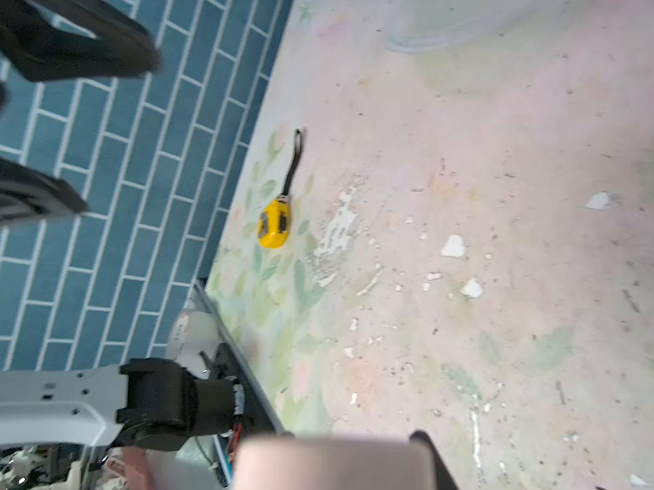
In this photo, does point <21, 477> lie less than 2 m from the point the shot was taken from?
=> yep
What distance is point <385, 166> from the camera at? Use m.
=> Approximately 0.37 m.
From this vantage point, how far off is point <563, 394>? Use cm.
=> Roughly 21 cm.
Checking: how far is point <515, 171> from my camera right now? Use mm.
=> The camera is 255 mm from point <515, 171>.
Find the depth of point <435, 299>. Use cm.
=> 29 cm from the camera.
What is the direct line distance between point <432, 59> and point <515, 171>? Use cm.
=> Approximately 15 cm.
